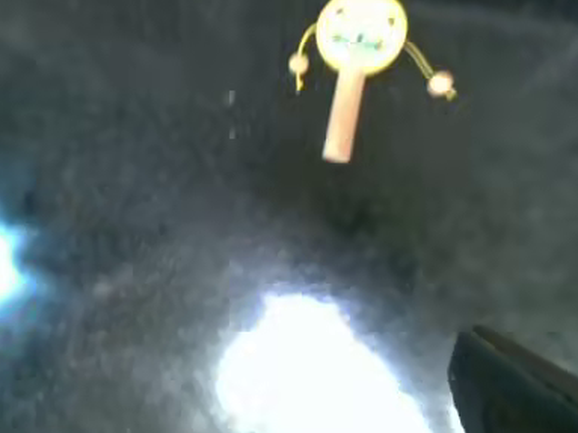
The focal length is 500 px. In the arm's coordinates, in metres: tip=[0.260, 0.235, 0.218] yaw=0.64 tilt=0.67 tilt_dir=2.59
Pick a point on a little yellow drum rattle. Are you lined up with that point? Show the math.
Little yellow drum rattle: pixel (353, 55)
Spot straight below the gripper: (325, 267)
Gap right in the image ≈ 0.018 m
Gap up in the image ≈ 0.128 m
Image right, in the arm's axes = (cos(yaw), sin(yaw)) = (cos(0.64), sin(0.64)) = (0.802, 0.597)
Image up, in the arm's axes = (-sin(yaw), cos(yaw)) = (-0.597, 0.802)
Move = gap right × image right + gap up × image up = 0.018 × (0.802, 0.597) + 0.128 × (-0.597, 0.802) = (-0.062, 0.113) m
Goal = tip + move = (0.260, 0.235) + (-0.062, 0.113) = (0.198, 0.348) m
Distance to move = √((-0.062)² + 0.113²) = 0.129 m
Lined up (within 0.02 m)? 0.129 ≥ 0.02, so no
